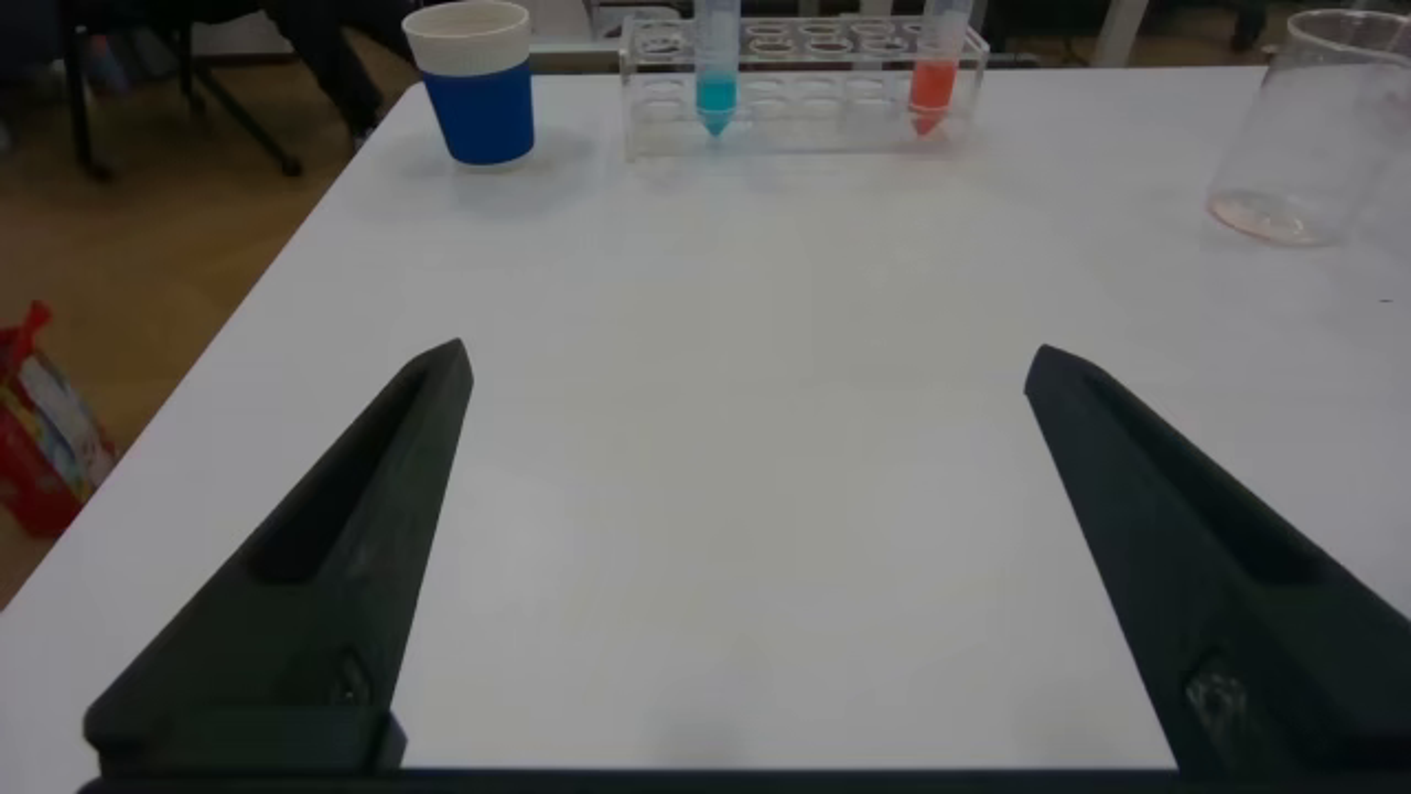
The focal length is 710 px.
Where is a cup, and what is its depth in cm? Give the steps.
Pixel: (468, 36)
Opposite edges: (425, 85), (529, 82)
Apparent span = √((529 − 425)² + (85 − 82)²) = 104 px
Real span ≈ 6.5 cm
Distance = focal length × real span ÷ apparent span = 710 × 6.5 ÷ 104 = 44.4 cm
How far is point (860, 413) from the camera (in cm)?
31.9
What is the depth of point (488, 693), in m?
0.231
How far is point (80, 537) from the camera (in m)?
0.276
